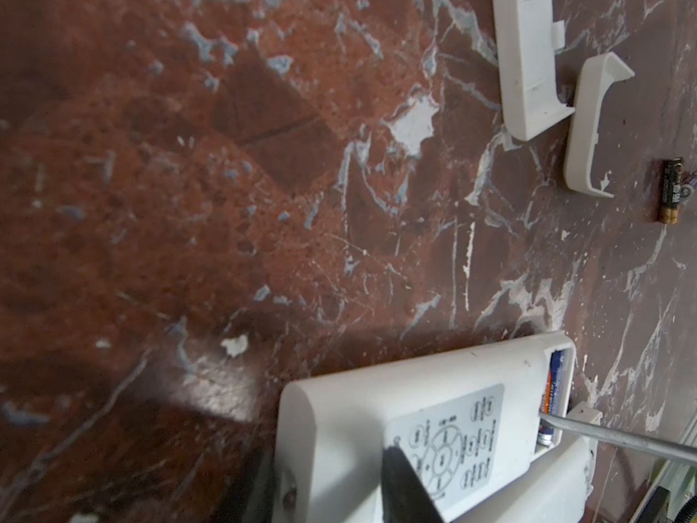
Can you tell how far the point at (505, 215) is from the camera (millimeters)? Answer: 153 mm.
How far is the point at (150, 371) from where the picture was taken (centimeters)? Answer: 7.5 cm.
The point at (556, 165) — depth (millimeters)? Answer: 175 mm.
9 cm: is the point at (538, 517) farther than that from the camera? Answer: Yes.
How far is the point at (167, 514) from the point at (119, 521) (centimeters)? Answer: 1.0 cm.
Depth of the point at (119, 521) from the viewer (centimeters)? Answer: 7.6 cm.
